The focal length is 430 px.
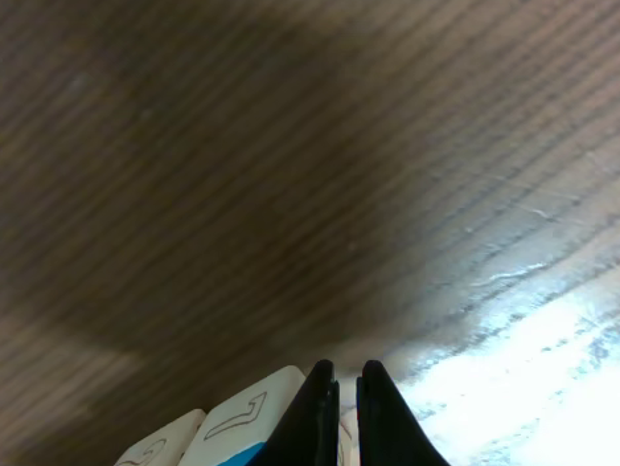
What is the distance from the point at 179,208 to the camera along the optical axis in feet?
0.36

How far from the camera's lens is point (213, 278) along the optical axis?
11.2 cm

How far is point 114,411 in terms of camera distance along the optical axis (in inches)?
4.92

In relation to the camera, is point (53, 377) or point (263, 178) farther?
point (53, 377)

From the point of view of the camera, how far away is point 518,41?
9.0cm

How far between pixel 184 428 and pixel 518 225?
100 millimetres

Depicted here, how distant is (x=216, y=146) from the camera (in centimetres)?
10.5

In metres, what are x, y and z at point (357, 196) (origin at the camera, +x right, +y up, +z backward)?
(0.012, 0.009, -0.103)

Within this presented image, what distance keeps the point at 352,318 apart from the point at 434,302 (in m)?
0.02

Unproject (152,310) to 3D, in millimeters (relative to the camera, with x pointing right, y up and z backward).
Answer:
(-41, -20, -117)

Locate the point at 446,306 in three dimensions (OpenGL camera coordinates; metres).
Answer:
(0.034, -0.018, -0.105)

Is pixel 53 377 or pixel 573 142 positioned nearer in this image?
pixel 573 142

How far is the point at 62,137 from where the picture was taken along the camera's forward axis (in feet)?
0.36

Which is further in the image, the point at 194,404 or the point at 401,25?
the point at 194,404

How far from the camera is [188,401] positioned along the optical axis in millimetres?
121

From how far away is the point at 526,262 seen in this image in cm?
10.0

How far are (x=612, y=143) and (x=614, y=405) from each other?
0.222ft

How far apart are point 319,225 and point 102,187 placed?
2.16 inches

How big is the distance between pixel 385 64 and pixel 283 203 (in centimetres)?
4.0

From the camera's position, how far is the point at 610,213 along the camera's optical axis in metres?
0.10

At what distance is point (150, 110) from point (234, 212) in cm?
3.1
